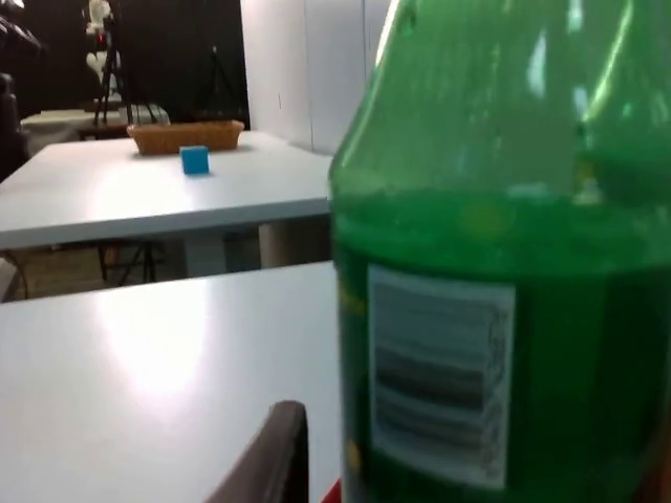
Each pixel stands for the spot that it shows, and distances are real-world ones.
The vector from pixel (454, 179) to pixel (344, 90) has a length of 52.9 inches.
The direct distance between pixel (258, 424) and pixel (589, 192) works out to 11.6 inches.
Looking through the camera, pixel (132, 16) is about 162.5 inches away.
